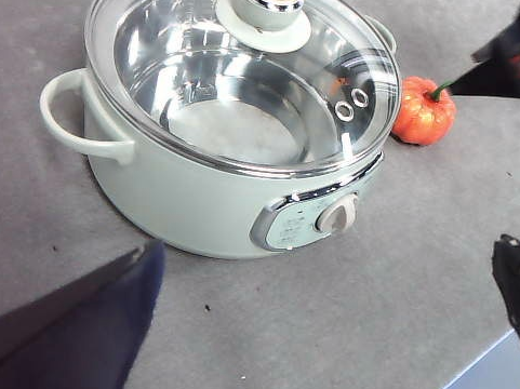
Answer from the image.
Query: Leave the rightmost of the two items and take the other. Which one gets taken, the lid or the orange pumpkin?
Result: The lid
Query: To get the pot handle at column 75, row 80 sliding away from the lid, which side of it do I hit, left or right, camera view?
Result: Right
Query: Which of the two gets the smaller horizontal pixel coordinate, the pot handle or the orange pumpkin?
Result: The pot handle
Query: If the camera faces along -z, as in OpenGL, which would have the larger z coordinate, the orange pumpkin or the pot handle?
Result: The pot handle
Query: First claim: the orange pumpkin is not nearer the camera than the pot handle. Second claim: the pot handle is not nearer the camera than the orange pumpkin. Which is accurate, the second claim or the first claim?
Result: The first claim
